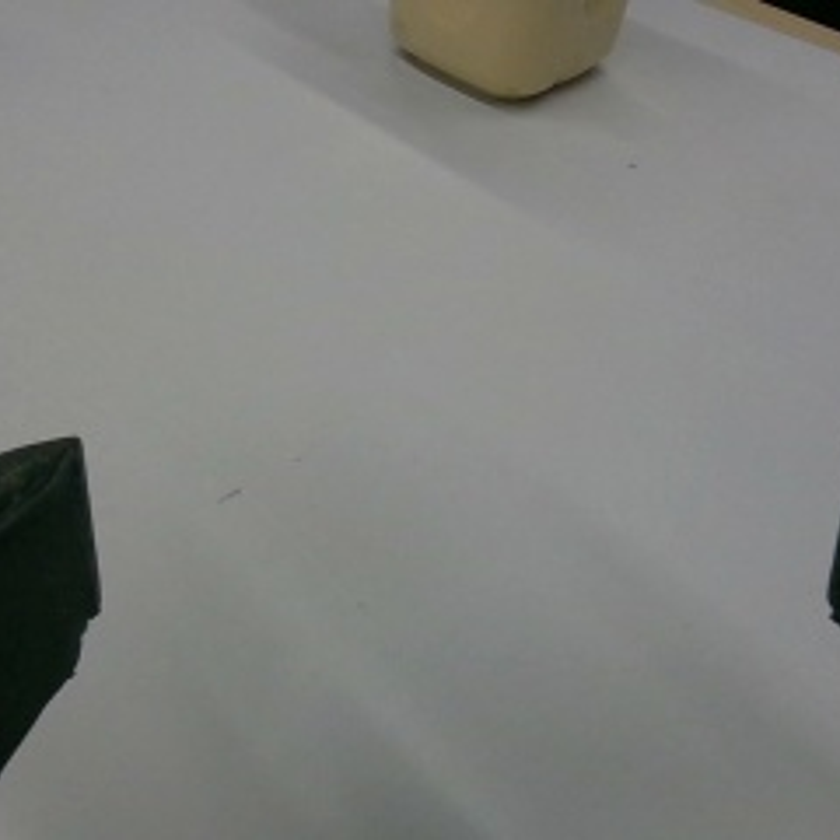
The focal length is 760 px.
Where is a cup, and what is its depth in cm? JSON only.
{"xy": [505, 40], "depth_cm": 29.2}
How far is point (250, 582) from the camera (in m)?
0.169
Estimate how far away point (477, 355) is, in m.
0.220
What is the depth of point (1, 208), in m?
0.249
